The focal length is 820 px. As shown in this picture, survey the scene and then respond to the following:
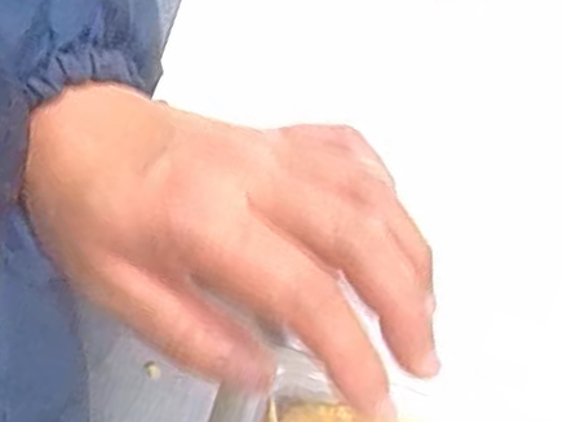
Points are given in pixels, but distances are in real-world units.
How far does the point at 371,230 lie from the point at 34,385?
0.402 feet

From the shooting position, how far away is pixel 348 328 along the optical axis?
25.0 cm

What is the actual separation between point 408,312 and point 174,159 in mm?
88

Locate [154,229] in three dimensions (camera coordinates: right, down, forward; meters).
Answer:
(-0.041, 0.005, 0.260)

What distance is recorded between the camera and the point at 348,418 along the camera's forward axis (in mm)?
321

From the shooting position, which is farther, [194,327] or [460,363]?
[460,363]

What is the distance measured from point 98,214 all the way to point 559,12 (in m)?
0.27

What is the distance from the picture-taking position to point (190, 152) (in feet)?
0.89

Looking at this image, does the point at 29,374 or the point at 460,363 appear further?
the point at 460,363

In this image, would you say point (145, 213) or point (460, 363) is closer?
point (145, 213)

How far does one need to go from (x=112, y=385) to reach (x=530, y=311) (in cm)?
20.8

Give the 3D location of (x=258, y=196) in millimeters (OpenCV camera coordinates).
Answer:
(-8, -5, 261)

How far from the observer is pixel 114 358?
347mm

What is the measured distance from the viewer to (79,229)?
270 millimetres

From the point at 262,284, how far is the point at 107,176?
0.212ft

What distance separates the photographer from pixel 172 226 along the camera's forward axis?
257 mm

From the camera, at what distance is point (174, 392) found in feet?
1.13

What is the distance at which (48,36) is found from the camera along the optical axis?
0.949 feet

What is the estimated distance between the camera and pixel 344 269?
0.835ft

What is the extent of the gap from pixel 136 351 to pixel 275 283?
11.9 cm

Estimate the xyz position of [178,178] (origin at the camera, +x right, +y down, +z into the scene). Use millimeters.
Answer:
(-34, -11, 265)
